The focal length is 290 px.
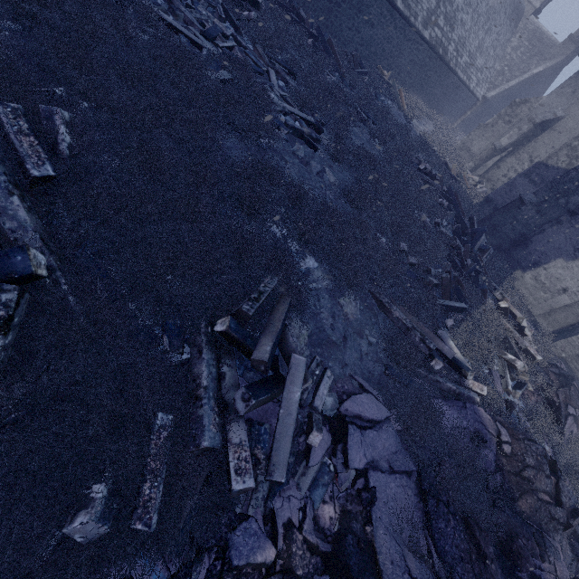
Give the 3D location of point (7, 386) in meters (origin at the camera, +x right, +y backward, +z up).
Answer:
(-2.06, -2.12, -0.71)

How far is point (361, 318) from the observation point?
16.8 feet

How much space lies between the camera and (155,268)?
3.08 metres

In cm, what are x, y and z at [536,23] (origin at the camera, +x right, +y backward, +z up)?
(2250, -2642, 2432)

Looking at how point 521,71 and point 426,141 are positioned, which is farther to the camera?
point 521,71

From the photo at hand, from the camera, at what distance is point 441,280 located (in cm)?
714

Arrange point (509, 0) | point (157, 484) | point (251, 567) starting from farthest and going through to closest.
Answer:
point (509, 0) > point (251, 567) > point (157, 484)

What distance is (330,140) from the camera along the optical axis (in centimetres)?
817

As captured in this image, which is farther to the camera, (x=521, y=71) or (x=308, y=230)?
(x=521, y=71)

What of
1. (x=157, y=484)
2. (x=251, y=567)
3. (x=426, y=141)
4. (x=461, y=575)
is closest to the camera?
(x=157, y=484)

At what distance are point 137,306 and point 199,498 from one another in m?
1.74

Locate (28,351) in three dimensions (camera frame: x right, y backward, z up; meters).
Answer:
(-1.97, -2.18, -0.47)

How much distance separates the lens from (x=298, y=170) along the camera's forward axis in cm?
643

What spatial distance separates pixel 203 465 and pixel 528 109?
24843mm

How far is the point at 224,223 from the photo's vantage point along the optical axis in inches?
150

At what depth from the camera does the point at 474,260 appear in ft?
30.9

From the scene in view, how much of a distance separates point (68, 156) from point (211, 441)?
336cm

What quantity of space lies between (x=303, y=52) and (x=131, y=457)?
13.2m

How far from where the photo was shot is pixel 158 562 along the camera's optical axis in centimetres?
214

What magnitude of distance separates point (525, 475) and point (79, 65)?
8.86 metres

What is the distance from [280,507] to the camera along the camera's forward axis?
9.21 feet

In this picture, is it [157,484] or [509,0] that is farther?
[509,0]

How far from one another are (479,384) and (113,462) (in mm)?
5969
